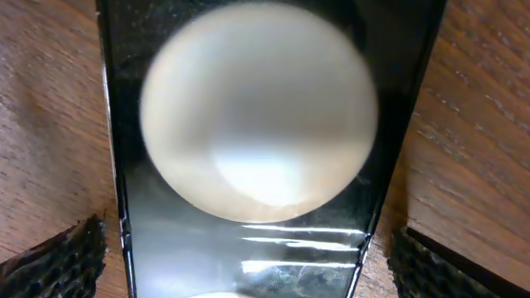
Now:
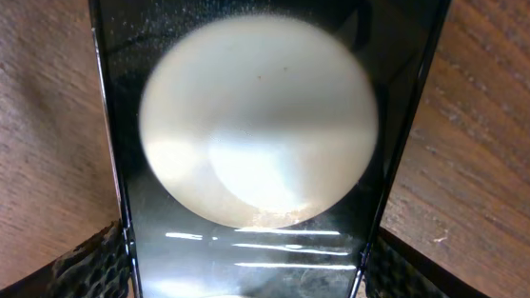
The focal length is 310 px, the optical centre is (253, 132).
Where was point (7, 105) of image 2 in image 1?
[5, 136]
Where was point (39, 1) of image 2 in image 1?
[35, 41]
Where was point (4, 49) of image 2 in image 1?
[3, 84]
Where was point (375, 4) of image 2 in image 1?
moved
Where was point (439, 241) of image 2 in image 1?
hidden
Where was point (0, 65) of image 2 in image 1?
out of view
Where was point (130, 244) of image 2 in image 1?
on the gripper
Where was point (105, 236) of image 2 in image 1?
on the gripper
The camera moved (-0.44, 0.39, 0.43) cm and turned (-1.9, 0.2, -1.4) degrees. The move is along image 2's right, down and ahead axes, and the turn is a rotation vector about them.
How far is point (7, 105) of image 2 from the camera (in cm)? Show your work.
In image 1: (5, 136)
Lens distortion: small
With the camera's turn undone = (5, 136) rotated by (1.9, -0.2, 1.4) degrees = (3, 120)
Disparity in y = 120 - 105 = 15 px
Pixels from centre = 120 - 132 = -12 px
Depth = (focal length * move down - pixels from centre * move ahead) / disparity = (310 * 0.39 - (-12) * 0.43) / 15 = (120.9 - (-5.16)) / 15 = 126.06 / 15 = 8.4 cm
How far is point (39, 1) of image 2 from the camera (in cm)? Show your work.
In image 1: (35, 41)
Lens distortion: small
With the camera's turn undone = (35, 41) rotated by (1.9, -0.2, 1.4) degrees = (33, 24)
Disparity in y = 24 - 1 = 23 px
Pixels from centre = 24 - 132 = -108 px
Depth = (focal length * move down - pixels from centre * move ahead) / disparity = (310 * 0.39 - (-108) * 0.43) / 23 = (120.9 - (-46.44)) / 23 = 167.34 / 23 = 7.3 cm
